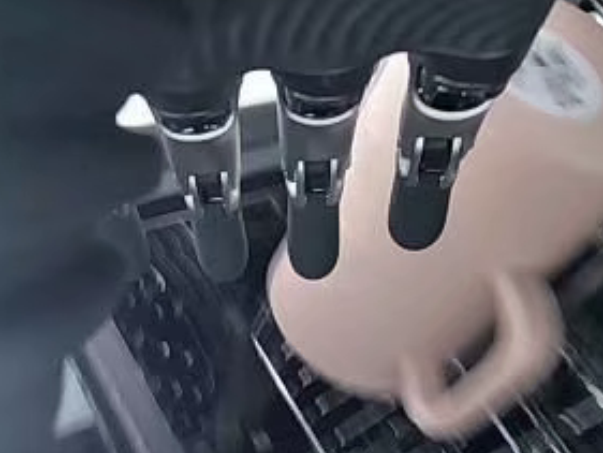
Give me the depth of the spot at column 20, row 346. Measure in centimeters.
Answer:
7.0 cm
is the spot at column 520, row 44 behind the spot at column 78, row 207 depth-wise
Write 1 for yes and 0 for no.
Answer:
1
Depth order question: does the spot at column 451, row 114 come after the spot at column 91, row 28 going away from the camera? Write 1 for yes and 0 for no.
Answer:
1
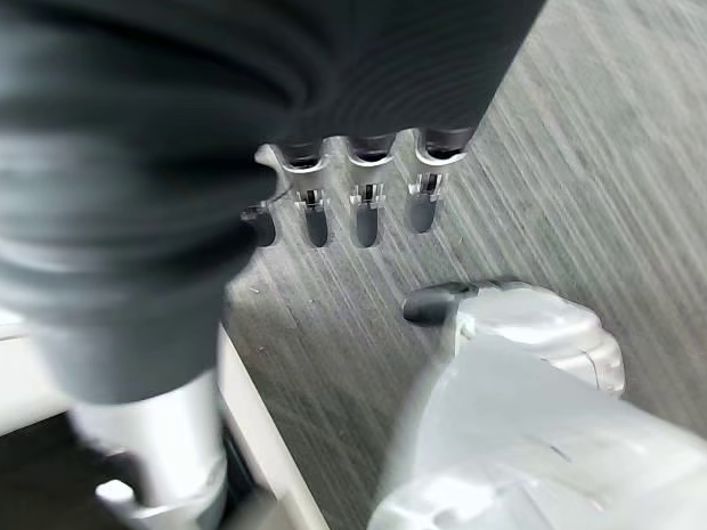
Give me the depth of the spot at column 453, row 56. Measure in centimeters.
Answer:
7.1 cm
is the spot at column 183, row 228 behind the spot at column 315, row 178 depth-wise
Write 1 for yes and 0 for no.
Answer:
0
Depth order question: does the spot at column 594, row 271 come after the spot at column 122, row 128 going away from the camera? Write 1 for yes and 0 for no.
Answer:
1
